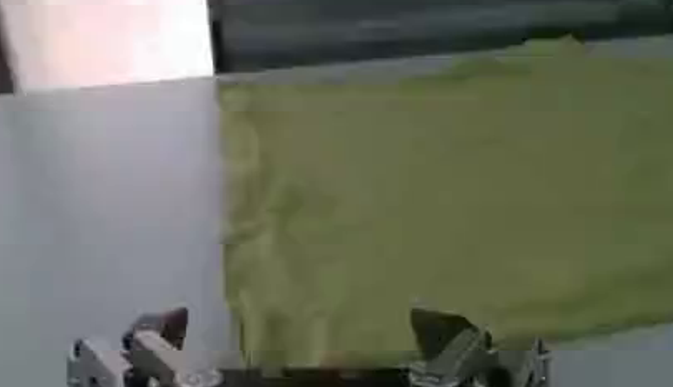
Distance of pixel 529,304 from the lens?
10.2 inches.
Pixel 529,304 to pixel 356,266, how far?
3.2 inches.
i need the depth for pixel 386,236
12.3 inches.
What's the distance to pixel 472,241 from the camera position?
12.1 inches.
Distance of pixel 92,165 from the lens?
16.1 inches.
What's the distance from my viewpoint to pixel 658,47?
27.0 inches.
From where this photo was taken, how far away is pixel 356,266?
11.4 inches.
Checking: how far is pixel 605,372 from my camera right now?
8.9 inches.
